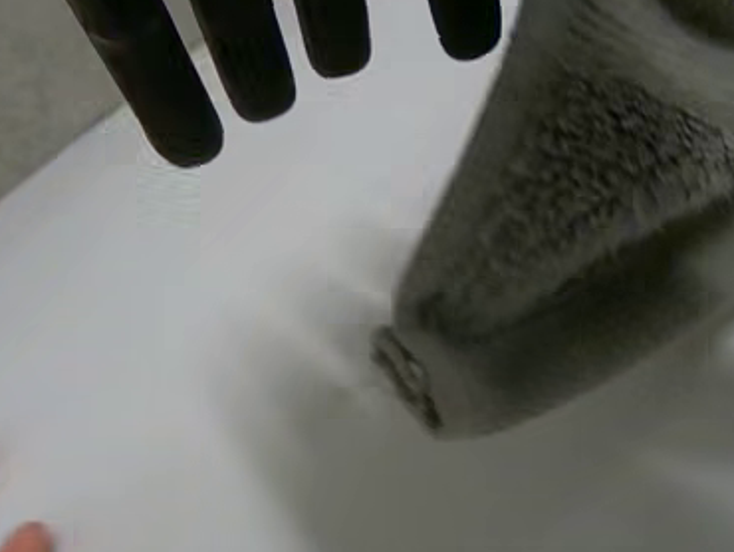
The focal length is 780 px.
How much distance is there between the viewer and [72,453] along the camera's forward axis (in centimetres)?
24.9

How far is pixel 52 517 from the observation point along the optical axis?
0.229 meters

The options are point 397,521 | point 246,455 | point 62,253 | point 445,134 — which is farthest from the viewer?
point 62,253

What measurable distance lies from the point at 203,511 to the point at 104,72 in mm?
509

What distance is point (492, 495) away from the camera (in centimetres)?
15.4

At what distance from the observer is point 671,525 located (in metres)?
0.130

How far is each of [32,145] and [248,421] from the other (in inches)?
18.99

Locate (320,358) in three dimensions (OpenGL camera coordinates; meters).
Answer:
(-0.012, -0.022, -0.215)

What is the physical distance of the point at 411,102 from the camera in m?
0.310

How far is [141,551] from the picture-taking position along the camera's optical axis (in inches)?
7.73

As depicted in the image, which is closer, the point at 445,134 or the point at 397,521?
the point at 397,521

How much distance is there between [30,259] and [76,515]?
24.9 cm

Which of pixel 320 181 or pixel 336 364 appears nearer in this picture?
pixel 336 364

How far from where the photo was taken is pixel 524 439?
0.160 m

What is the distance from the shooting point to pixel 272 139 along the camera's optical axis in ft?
1.197

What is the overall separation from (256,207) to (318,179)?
0.028m

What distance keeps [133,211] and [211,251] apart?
0.112 metres

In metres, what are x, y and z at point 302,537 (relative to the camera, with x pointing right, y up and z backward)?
(-0.013, -0.056, -0.170)

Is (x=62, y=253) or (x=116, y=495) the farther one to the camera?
(x=62, y=253)

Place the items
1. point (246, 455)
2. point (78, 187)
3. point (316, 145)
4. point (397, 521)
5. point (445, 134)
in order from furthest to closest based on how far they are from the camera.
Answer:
1. point (78, 187)
2. point (316, 145)
3. point (445, 134)
4. point (246, 455)
5. point (397, 521)

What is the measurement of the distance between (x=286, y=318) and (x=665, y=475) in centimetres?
13.0

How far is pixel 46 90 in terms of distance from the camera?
0.613 meters

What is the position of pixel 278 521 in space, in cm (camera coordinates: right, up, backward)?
(-1.9, -5.5, -17.7)
